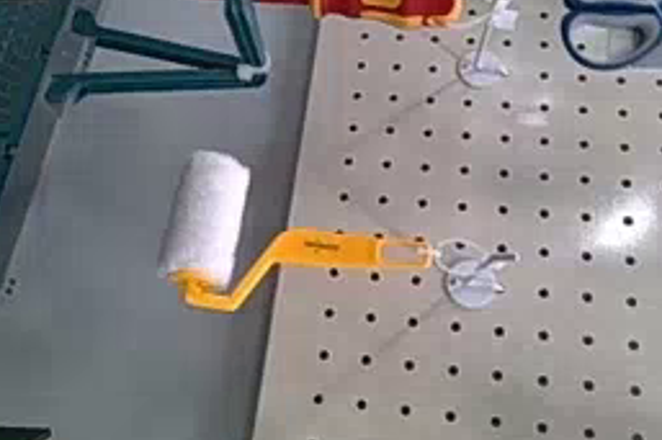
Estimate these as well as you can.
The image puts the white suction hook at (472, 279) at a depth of 38 cm.
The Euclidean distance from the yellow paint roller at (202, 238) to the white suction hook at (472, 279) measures 19 cm.
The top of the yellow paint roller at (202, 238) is 13 cm above the table.
